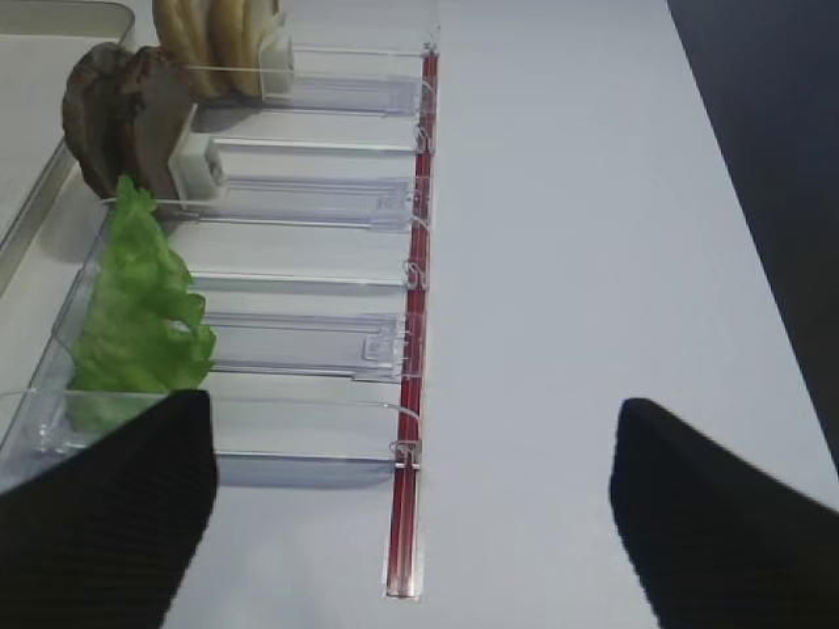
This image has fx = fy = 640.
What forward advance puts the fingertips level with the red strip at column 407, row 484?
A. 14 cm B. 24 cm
A
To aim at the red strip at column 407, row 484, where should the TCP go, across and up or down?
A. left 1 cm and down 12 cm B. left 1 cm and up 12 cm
A
